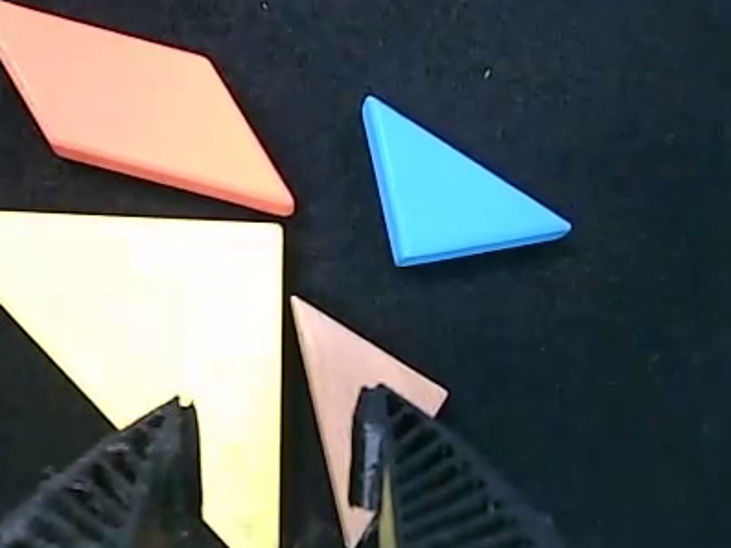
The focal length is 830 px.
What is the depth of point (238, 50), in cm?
17.4
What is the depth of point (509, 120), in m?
0.18
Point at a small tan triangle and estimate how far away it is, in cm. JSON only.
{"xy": [343, 363], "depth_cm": 15.9}
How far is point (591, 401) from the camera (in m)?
0.17
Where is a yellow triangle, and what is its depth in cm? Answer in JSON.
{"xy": [155, 311], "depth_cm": 15.9}
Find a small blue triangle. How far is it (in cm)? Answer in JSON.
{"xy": [446, 206], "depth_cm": 16.3}
